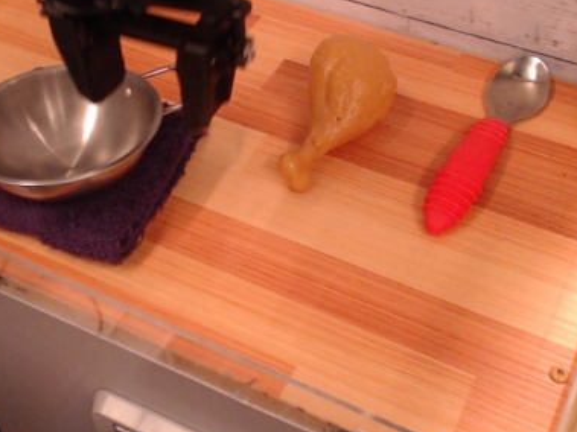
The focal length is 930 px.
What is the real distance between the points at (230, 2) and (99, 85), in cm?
9.3
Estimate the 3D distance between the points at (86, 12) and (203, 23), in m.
0.060
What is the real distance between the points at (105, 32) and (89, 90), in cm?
2.7
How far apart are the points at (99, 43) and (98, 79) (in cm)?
1.7
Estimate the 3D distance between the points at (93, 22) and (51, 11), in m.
0.018
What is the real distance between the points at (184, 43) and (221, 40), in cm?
1.5
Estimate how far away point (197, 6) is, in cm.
36.2
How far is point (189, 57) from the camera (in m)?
0.373
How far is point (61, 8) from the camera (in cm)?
39.2
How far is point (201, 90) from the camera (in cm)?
38.3
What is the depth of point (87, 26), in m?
0.403
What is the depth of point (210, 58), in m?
0.374
